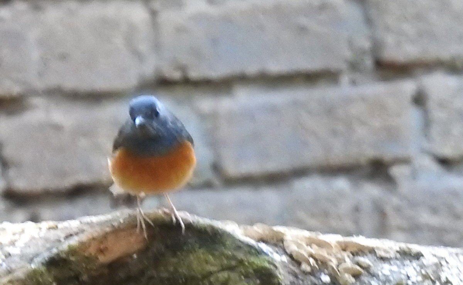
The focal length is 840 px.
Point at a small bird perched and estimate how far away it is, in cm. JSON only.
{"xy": [151, 155], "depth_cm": 61.8}
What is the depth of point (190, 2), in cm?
87.5
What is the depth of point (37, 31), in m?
0.850
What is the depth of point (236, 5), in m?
0.873
